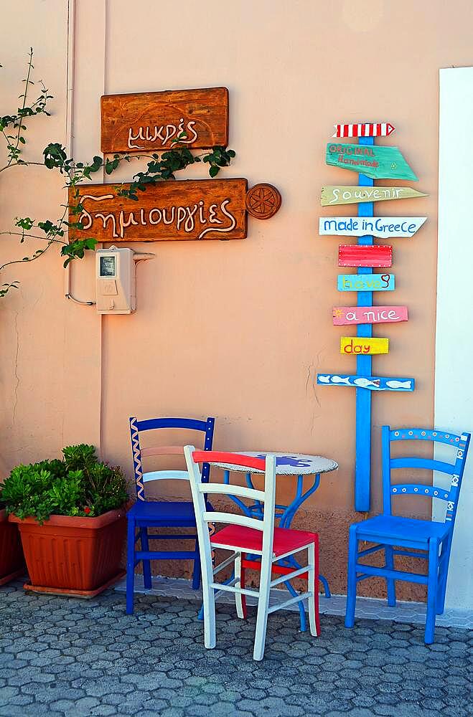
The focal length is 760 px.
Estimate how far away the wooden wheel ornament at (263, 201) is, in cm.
448.8
